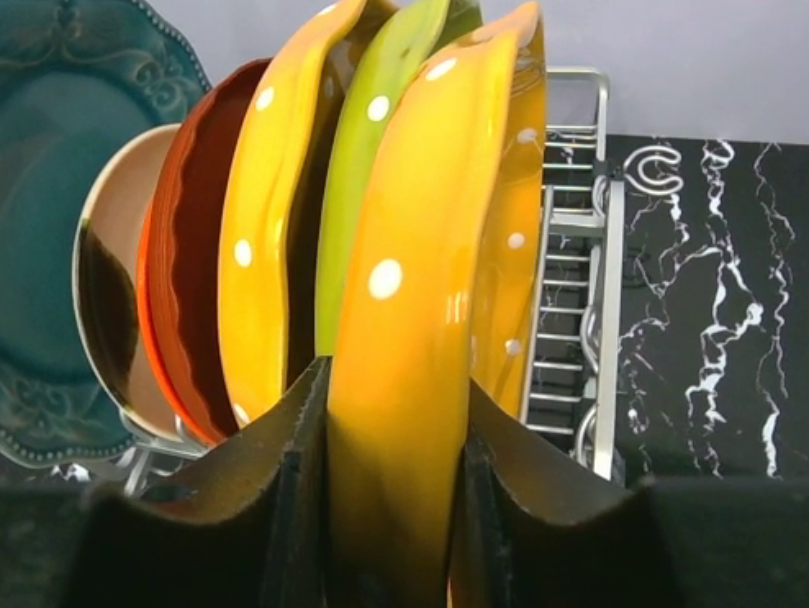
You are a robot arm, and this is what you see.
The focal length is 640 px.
Which way is the pale green plate @ (446,13) from the fingertips, left or right, and how far?
right: 17 millimetres
Question for the scene: gripper goes 180 millimetres ahead in its facing direction — is the pale green plate @ (446,13) still beyond it?
no
how far the teal plate @ (43,71) from gripper fingers
197 millimetres
